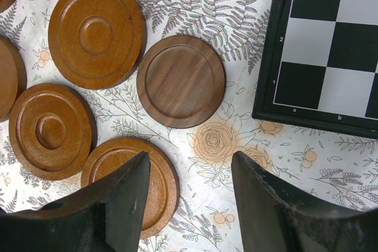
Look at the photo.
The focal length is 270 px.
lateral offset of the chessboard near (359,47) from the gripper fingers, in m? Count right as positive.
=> +0.132
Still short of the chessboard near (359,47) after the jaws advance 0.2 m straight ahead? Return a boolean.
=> False
